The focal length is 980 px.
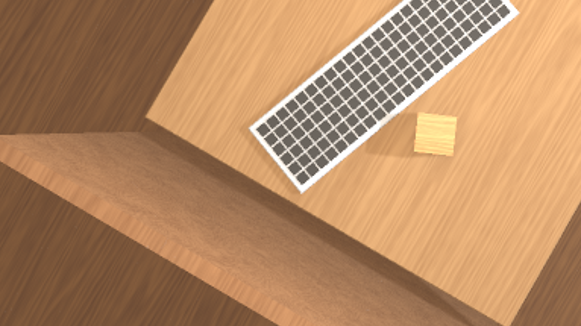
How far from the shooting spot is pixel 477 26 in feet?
4.83

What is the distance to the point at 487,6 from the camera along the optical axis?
4.813 ft

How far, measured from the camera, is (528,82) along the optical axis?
1.48 m

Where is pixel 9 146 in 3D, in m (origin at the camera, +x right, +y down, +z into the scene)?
(-0.302, -0.020, 1.130)

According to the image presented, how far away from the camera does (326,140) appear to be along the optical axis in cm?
151.4

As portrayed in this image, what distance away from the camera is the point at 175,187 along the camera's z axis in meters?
1.38

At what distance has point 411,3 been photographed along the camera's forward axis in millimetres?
1485

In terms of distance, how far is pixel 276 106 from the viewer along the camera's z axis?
5.011 ft

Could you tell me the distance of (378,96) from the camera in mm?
1499

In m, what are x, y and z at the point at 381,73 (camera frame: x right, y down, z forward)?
(0.137, -0.136, 1.497)

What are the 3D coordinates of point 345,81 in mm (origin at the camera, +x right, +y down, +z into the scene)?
(83, -125, 1509)

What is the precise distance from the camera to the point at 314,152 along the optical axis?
151.8 cm
